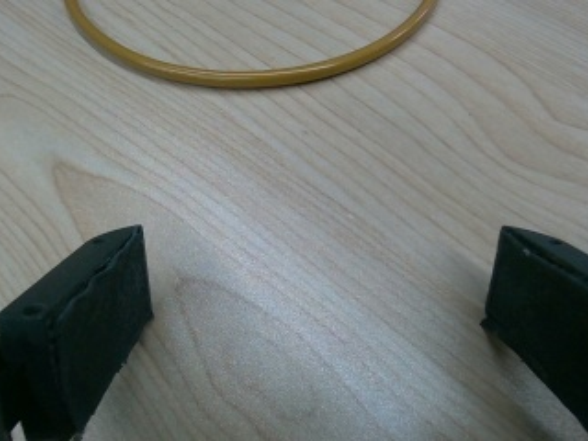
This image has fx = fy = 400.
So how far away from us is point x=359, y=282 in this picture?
About 10.3 cm.

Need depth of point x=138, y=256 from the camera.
About 8.1 cm.

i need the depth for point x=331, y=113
About 13.0 cm.

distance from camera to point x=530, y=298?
About 7.5 cm.

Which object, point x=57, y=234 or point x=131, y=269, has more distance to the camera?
Point x=57, y=234.

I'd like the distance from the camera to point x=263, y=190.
About 11.6 cm.

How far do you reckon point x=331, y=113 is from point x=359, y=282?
About 5.8 cm.

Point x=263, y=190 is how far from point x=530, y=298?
About 7.1 cm.

